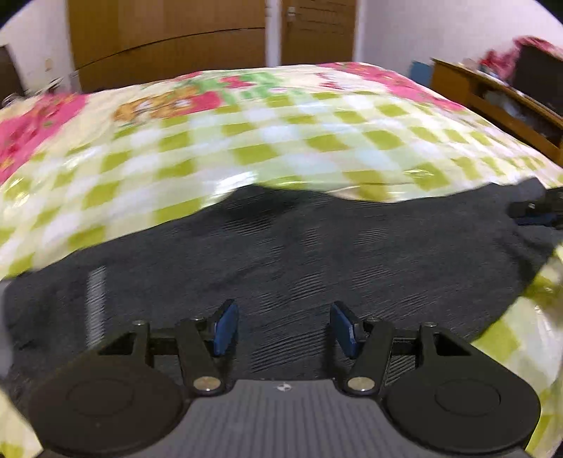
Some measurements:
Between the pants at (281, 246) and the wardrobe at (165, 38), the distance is 219.5 centimetres.
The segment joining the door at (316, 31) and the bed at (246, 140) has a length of 273.6 centimetres.
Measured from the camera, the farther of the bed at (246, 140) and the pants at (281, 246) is the bed.
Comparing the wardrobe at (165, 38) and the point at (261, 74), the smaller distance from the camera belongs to the point at (261, 74).
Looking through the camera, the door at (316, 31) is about 208.1 centimetres away.
